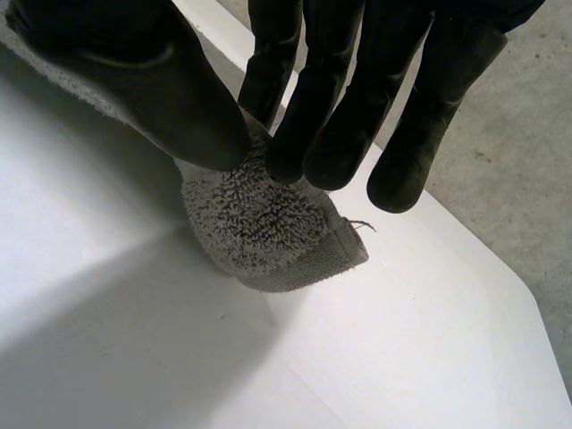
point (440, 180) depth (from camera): 648 millimetres
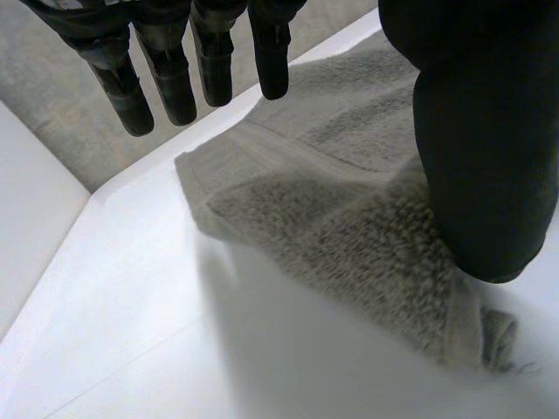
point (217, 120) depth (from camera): 565 millimetres
